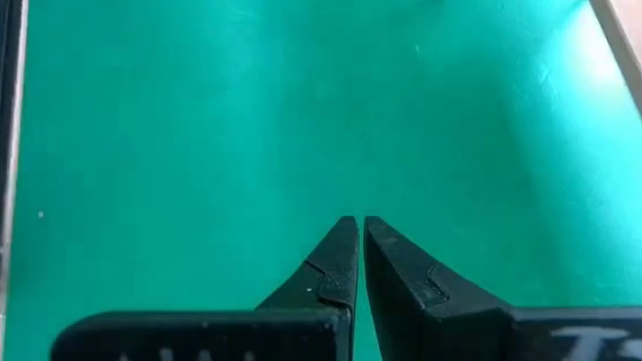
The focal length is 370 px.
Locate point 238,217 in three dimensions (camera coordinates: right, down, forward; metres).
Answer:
(-0.067, 0.030, 0.302)

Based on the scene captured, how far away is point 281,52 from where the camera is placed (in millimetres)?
345

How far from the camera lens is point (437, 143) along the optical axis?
32.9cm

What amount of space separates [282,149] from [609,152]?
30.7cm

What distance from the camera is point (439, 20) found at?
1.195ft

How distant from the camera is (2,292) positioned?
10.90 inches

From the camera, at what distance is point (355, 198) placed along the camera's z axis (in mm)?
311

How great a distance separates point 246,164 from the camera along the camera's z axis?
31.4cm

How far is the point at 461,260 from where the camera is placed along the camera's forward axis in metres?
0.30

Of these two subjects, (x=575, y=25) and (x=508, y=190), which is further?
(x=575, y=25)

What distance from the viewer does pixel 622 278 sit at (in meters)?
0.30

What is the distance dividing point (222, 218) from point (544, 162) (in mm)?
291

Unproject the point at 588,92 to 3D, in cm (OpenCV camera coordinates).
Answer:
(26.6, -8.7, 35.1)

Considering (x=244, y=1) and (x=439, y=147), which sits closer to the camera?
(x=439, y=147)

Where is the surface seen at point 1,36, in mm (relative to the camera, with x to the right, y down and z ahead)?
(-287, -129, 335)

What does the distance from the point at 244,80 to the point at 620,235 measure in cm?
36.3

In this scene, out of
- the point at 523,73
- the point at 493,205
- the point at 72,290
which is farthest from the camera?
the point at 523,73

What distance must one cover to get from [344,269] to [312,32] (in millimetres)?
323

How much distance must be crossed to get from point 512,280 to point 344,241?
10.68 inches

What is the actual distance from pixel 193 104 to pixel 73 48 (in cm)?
12.4

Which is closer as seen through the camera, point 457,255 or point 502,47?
point 457,255

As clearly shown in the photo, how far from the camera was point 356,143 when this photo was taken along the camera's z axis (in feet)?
1.06

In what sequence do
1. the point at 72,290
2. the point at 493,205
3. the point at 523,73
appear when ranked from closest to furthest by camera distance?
the point at 72,290
the point at 493,205
the point at 523,73
